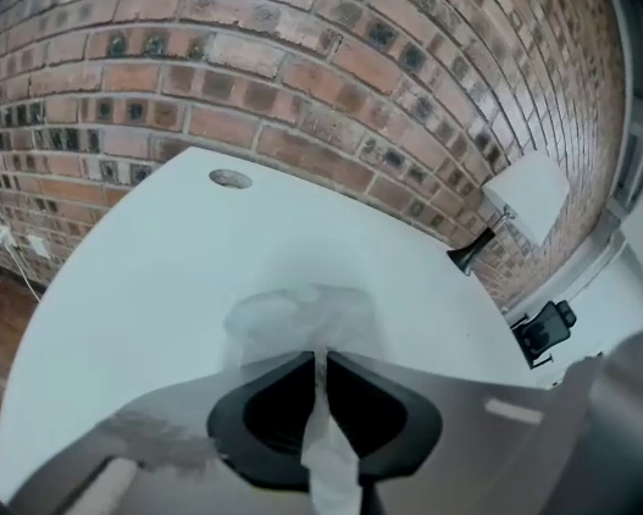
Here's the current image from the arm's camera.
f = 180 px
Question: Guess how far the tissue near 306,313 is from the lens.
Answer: Roughly 13.7 centimeters.

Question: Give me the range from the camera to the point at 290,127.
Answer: Roughly 26.8 centimeters.

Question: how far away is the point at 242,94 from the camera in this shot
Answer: Roughly 21.5 centimeters.

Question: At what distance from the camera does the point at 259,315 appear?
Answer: Roughly 12.3 centimeters.

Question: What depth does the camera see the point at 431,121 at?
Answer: Roughly 28.7 centimeters.

